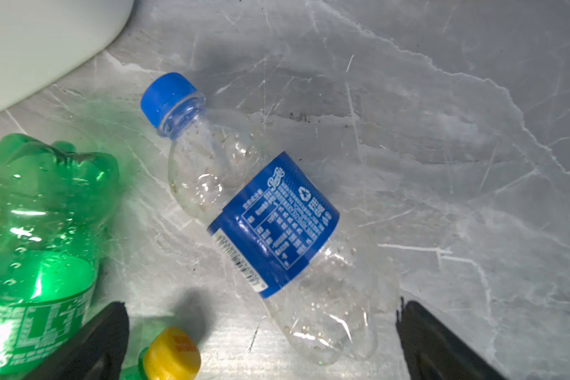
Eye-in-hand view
### Along the gripper's pointing direction, would the blue label @ (x=270, y=217) lie beyond a 50 mm advance?
Nope

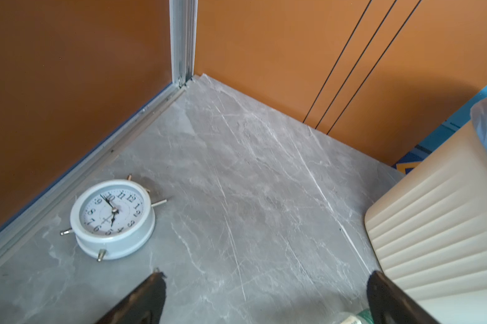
### Along the gripper's pointing direction, would the white alarm clock @ (x=113, y=218) lie beyond a 200 mm advance?
Nope

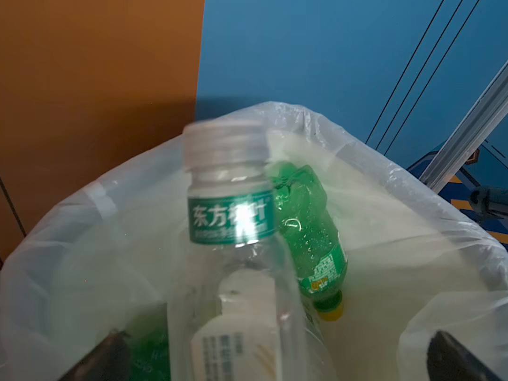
### Along the gripper's pointing direction, would the bag @ (x=474, y=245) lie beyond a 80 mm advance?
Yep

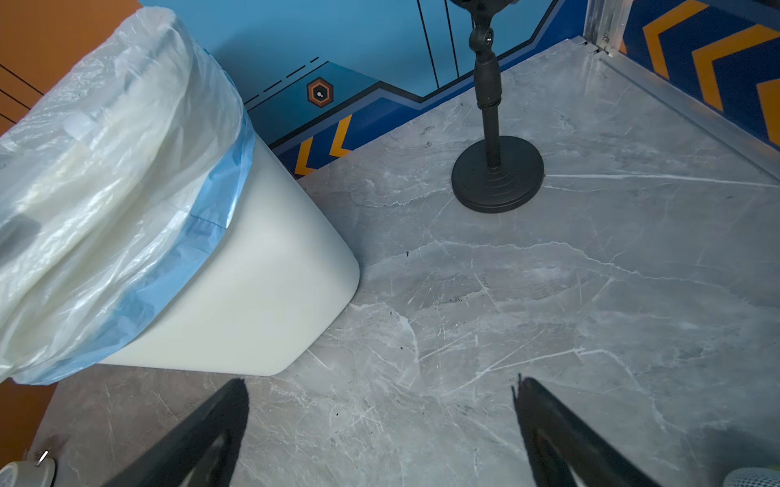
### Along the gripper's pointing direction, would the black microphone stand @ (x=495, y=177) lie beyond a 100 mm advance?
Yep

